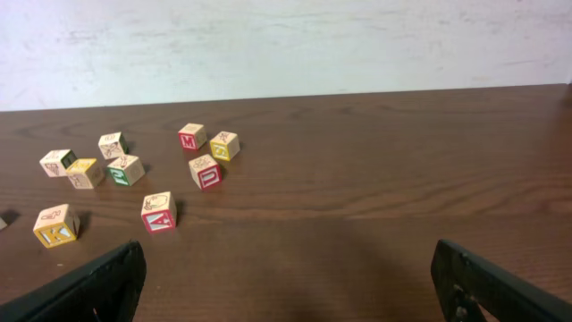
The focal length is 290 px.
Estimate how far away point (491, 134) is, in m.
0.437
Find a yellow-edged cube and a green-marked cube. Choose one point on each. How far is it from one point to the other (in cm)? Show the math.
Yellow-edged cube: at (224, 146), depth ≈ 41.5 cm
Green-marked cube: at (125, 168), depth ≈ 38.0 cm
Gap in the image plane ≈ 12.8 cm
Depth gap = 41.5 - 38.0 = 3.5 cm
Total distance = sqrt(gap in the image plane^2 + depth gap^2) = sqrt(12.8^2 + 3.5^2) = 13.3 cm
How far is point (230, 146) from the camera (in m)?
0.420
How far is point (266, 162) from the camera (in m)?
0.417
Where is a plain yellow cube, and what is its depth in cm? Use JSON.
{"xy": [84, 173], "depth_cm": 37.8}
